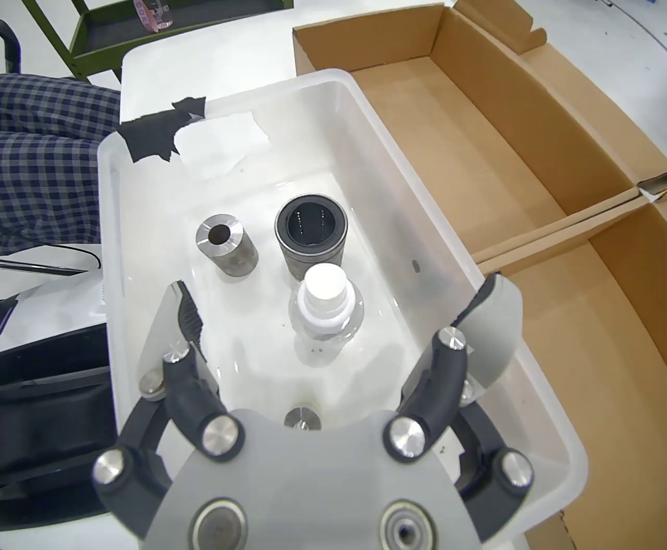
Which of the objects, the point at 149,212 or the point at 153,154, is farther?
the point at 149,212

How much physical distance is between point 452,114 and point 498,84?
5.8cm

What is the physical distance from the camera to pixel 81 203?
408mm

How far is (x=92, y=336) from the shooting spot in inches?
17.96

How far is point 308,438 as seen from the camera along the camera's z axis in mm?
58

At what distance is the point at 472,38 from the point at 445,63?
0.162 ft

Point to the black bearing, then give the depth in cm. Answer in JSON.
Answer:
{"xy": [311, 234], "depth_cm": 20.1}

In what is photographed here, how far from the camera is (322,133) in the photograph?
0.750 feet

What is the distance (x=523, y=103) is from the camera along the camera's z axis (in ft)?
0.830

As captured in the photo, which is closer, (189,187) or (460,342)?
(460,342)

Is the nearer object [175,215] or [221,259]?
[221,259]

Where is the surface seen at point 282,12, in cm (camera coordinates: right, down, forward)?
(-7.7, -44.0, 40.3)

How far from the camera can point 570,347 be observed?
0.664 feet

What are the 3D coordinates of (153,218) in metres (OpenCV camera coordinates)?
(-0.164, -0.045, 0.231)

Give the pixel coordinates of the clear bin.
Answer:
(107, 220)

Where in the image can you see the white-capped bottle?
(325, 303)

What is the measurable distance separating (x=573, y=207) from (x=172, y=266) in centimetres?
40.4

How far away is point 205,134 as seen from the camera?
7.46 inches

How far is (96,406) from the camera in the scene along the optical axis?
456 mm

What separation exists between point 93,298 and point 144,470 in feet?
1.826
